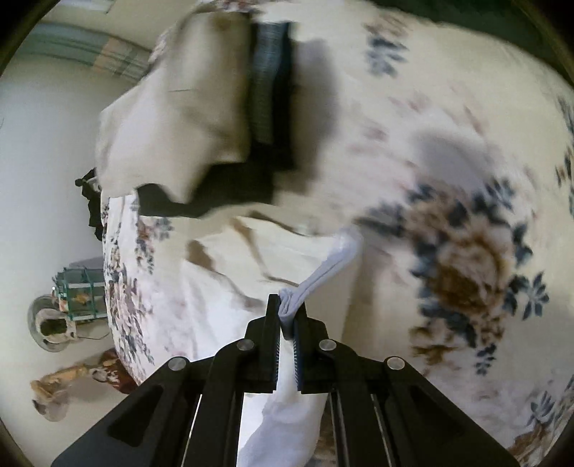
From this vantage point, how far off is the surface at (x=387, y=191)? The surface at (x=387, y=191) sits about 18.6 cm away.
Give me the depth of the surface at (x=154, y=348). Somewhere near 40.9 cm.
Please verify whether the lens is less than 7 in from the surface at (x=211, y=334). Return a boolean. False
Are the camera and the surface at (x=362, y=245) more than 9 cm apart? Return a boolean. True
